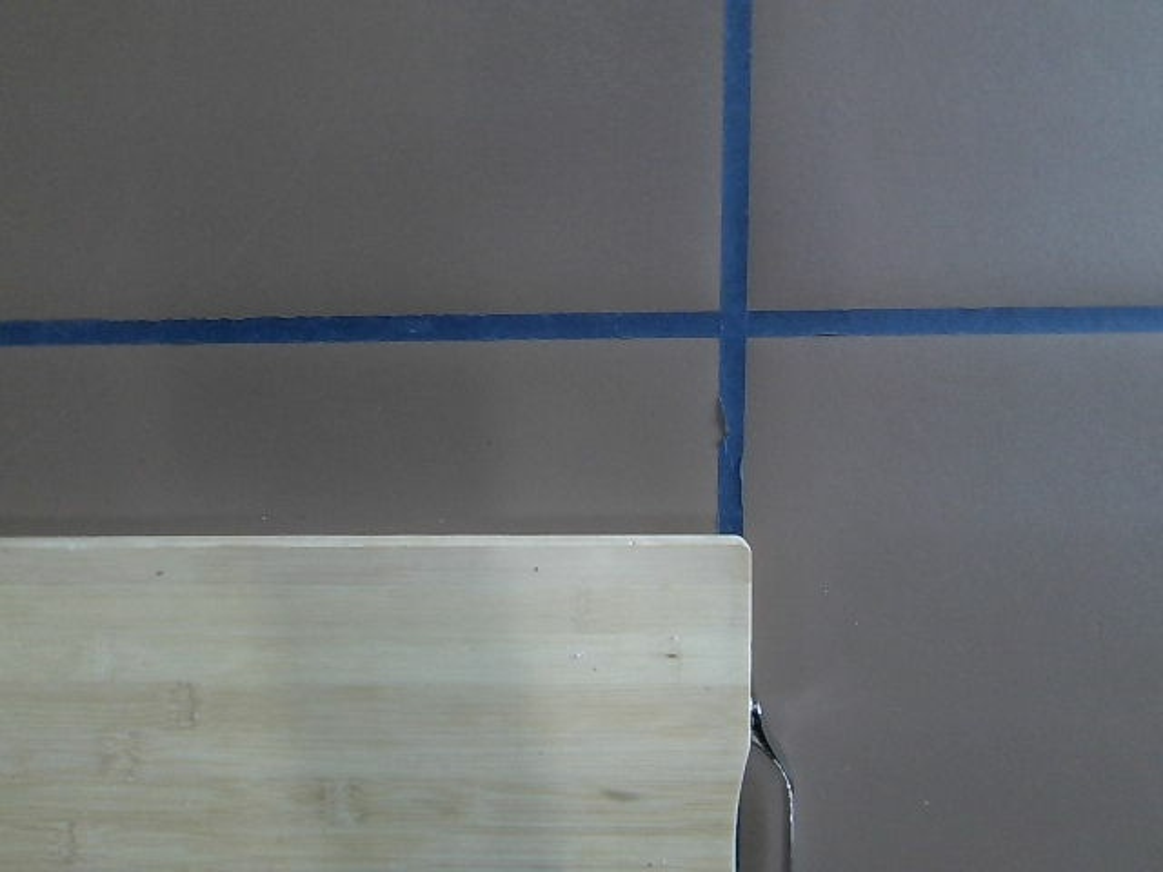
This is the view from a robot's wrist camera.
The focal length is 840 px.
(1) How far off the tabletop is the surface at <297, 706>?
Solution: It's 16 millimetres up.
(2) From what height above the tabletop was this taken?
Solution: The camera is at 327 millimetres.
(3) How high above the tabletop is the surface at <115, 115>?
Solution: Its height is 0 millimetres.
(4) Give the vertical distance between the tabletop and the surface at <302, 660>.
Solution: Its height is 15 millimetres.
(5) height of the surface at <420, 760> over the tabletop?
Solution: Its height is 15 millimetres.
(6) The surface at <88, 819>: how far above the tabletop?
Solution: Its height is 17 millimetres.
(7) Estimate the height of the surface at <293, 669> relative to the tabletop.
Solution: It's 15 millimetres up.
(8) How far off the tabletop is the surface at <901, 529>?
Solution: It's 0 millimetres up.
